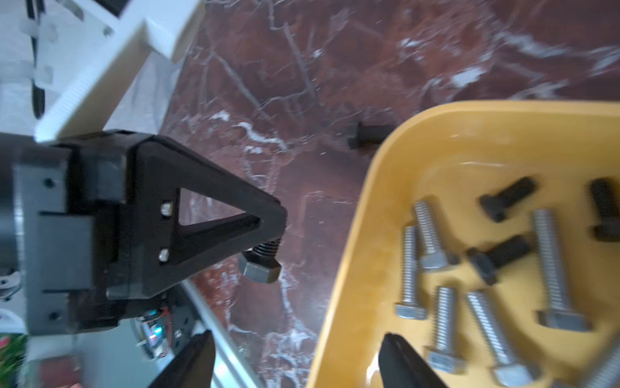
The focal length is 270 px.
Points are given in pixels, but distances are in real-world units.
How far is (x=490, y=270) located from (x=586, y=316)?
0.155 feet

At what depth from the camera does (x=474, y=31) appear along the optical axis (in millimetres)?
231

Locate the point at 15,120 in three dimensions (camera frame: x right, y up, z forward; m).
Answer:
(-0.543, 0.127, 0.463)

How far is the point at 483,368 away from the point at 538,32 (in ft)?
0.735

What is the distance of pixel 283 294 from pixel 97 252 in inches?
8.71

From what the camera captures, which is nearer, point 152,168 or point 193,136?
point 152,168

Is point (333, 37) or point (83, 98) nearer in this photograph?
point (83, 98)

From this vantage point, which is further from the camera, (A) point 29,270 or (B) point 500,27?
(B) point 500,27

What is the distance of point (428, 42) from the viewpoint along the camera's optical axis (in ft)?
0.828

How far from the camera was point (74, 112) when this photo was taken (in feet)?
0.327

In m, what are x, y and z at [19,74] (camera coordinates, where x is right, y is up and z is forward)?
(-0.517, 0.198, 0.447)

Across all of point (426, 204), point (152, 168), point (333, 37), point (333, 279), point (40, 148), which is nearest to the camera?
point (40, 148)

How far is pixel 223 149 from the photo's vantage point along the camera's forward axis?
41.3cm

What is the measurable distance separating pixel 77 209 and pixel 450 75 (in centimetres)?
26.7

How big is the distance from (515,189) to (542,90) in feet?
0.232

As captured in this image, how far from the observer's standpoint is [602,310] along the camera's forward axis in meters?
0.163

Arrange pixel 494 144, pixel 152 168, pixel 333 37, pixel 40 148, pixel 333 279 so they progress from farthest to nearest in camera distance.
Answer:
pixel 333 37, pixel 333 279, pixel 494 144, pixel 152 168, pixel 40 148

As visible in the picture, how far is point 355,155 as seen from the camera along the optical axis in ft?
0.905

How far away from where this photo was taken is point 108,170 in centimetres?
9.5

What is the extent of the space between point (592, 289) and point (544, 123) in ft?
0.315

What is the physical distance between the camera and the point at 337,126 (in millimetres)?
296

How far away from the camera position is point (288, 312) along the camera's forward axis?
288 mm

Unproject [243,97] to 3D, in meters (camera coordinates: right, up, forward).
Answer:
(-0.103, 0.138, 0.407)
